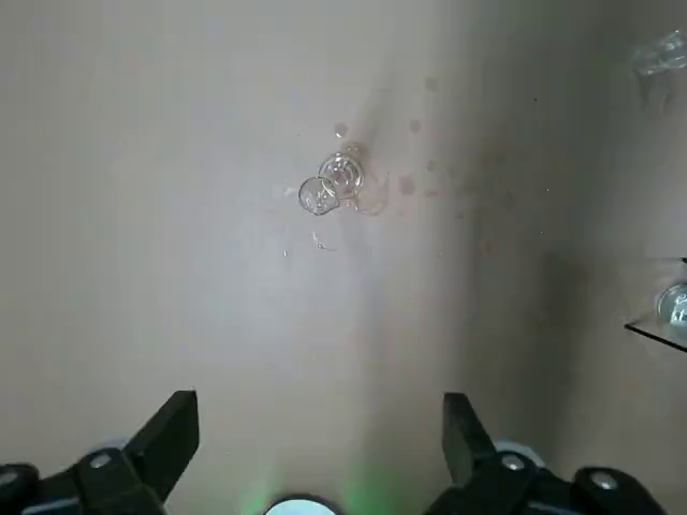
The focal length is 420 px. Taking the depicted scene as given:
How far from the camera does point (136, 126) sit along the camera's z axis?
0.552 meters

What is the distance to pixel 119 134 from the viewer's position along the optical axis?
55.7 centimetres

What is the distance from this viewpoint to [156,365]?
648mm

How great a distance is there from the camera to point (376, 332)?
61.1 cm

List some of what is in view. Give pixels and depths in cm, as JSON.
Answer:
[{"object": "cylinder", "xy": [329, 188], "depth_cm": 55.6}]

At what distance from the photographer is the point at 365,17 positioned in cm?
50.2

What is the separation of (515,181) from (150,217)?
1.643 ft

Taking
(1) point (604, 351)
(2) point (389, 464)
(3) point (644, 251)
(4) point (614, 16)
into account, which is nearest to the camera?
(4) point (614, 16)

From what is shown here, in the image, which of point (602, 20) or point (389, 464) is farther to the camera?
point (389, 464)

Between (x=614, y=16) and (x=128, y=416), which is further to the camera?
(x=128, y=416)

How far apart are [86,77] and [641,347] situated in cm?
84.9

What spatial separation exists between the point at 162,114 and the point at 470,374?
0.567 metres

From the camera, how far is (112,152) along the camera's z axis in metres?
0.564

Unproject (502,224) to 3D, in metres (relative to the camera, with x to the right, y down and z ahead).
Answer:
(0.212, -0.052, 0.560)

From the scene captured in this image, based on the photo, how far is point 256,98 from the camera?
534mm

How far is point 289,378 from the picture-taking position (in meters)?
0.640

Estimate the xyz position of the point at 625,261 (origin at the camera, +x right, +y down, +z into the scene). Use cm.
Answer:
(38.2, -0.3, 56.3)

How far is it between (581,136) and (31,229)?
0.767m
